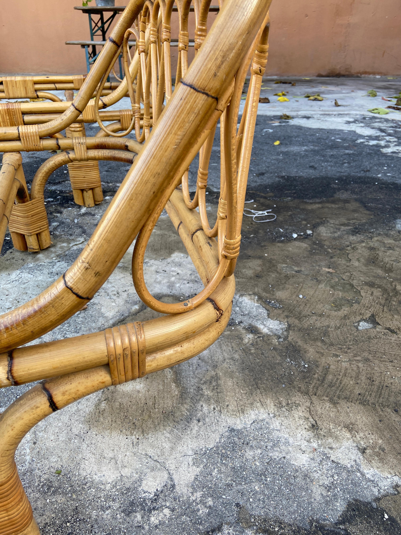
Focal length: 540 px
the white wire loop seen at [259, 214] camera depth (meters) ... 1.405
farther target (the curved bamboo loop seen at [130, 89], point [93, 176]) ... point [93, 176]
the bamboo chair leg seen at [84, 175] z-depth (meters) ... 1.348
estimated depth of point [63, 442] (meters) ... 0.837
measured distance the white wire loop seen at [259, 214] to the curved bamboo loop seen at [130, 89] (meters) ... 0.489
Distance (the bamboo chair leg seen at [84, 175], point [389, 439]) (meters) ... 0.920
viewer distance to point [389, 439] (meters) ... 0.845
